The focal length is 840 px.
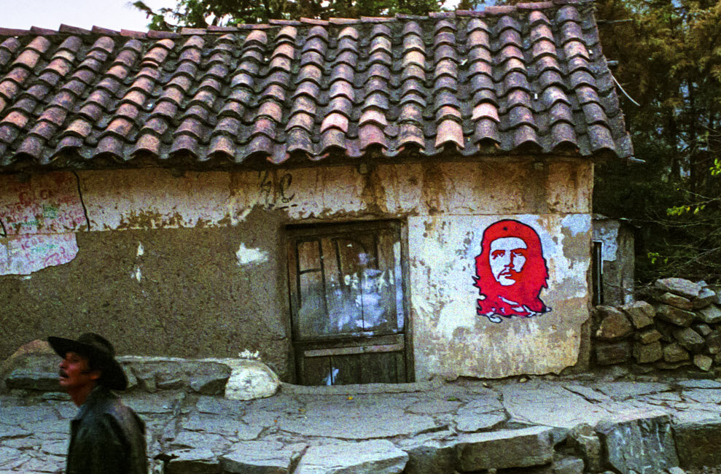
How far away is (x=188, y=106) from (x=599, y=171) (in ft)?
35.8

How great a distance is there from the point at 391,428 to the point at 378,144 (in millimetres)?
2259

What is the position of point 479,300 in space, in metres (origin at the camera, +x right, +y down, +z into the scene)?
(1.03, 0.55, 7.22)

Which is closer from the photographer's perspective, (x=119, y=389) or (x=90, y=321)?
(x=119, y=389)

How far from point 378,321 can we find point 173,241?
1.91 metres

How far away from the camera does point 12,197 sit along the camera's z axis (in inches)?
290

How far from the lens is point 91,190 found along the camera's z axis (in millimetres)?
7350

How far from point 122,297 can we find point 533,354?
3.61 metres

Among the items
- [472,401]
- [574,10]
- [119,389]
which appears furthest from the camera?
[574,10]

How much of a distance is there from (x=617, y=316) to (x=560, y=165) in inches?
55.1

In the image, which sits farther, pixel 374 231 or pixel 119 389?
pixel 374 231

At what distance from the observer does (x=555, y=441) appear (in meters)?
5.88

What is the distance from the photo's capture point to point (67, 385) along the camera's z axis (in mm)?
3364

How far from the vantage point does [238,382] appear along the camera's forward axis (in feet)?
23.2

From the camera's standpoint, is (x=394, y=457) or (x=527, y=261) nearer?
(x=394, y=457)

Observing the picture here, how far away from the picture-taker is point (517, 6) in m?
8.84

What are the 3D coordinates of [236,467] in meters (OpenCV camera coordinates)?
(-0.84, 1.56, 5.57)

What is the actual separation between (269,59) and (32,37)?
8.39ft

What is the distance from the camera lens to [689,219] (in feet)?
49.2

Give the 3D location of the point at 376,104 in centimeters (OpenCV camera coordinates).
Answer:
(15, -113, 745)

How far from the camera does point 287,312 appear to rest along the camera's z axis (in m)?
7.37

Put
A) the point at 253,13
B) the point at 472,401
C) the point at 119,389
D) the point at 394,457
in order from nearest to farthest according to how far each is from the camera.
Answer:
the point at 119,389, the point at 394,457, the point at 472,401, the point at 253,13

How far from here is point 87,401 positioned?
3361 millimetres
